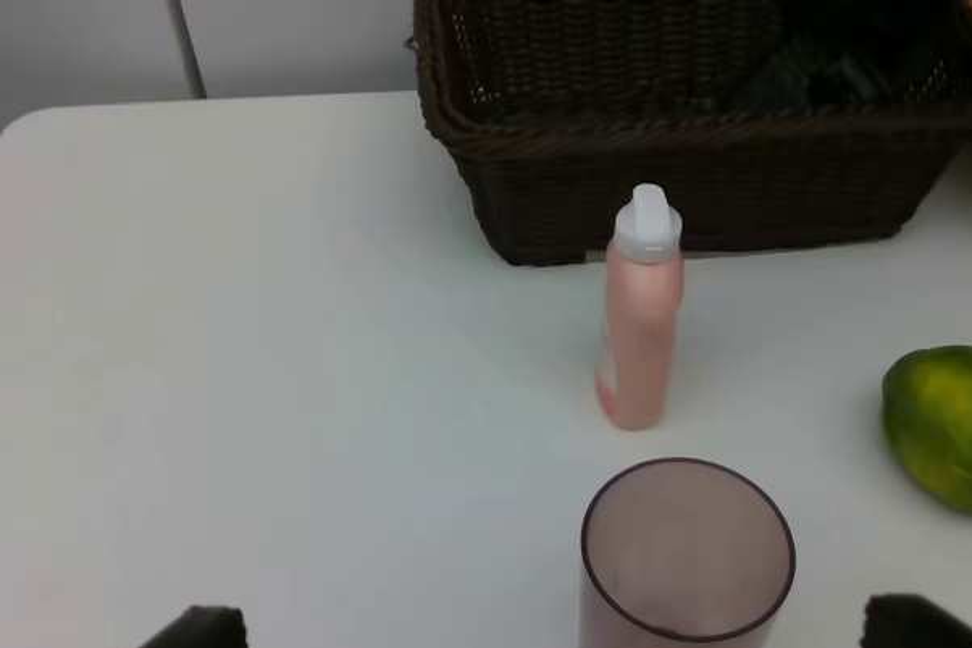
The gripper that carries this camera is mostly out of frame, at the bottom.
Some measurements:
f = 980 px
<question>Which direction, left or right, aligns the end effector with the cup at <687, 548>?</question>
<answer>right</answer>
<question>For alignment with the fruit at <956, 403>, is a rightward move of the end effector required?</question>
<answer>yes</answer>
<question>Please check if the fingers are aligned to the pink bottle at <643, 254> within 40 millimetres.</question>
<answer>no</answer>
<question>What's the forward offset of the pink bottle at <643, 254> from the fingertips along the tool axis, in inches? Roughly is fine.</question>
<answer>~12 inches</answer>
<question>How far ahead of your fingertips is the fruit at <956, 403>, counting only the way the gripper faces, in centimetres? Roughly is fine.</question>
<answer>~28 centimetres</answer>
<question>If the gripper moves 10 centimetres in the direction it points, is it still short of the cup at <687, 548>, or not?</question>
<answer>yes</answer>
